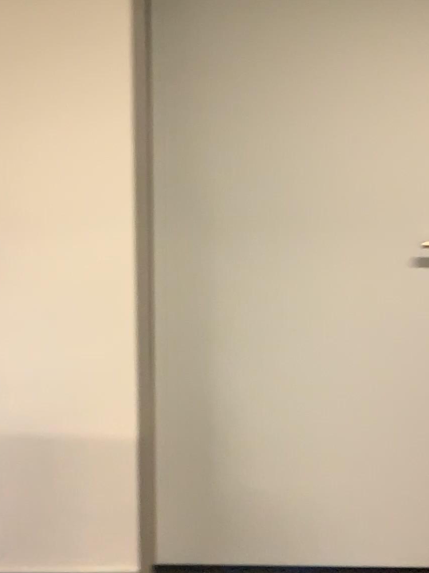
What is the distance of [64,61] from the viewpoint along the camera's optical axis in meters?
1.97

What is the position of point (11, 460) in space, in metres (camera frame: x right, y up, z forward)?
(-0.57, -0.49, 2.24)

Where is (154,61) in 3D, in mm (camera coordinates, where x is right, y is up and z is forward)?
(-158, 592, 2110)

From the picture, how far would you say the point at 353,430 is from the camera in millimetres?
2391

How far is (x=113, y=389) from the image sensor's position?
86.2 inches

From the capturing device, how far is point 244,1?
2.08 m

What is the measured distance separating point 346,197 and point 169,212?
0.48 m

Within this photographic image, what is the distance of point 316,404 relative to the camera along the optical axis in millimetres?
2365

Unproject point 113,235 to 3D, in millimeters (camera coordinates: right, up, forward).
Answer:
(-264, 134, 2087)

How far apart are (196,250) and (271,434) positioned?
0.59 meters

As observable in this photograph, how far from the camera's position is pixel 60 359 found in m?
2.17

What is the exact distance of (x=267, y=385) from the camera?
2.35m

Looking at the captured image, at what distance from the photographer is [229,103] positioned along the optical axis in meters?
2.14

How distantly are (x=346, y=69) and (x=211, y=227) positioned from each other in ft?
1.81

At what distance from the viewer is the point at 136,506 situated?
2.29 m

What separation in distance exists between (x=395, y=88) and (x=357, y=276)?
518 mm
